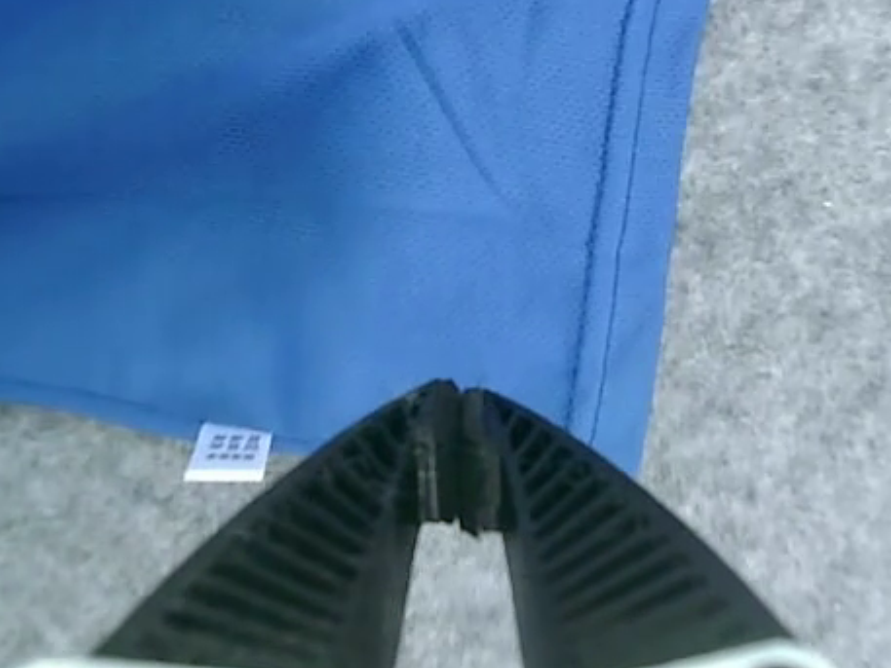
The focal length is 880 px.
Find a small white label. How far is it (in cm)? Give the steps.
Position in the image: (227, 454)
Edge pixels: (193, 452), (266, 461)
Size in the image = sqrt((266 - 193)^2 + (461 - 452)^2) = 74 px
True size: about 1.5 cm
Depth = focal length * true size / size in the image = 880 * 1.5 / 74 = 17.8 cm
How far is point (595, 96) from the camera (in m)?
0.177
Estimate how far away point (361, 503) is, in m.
0.101
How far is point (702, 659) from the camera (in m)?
0.079
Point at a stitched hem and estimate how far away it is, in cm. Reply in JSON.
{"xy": [611, 256], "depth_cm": 18.2}
